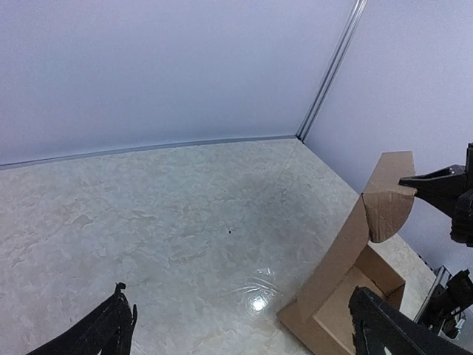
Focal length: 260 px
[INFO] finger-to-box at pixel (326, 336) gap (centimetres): 30
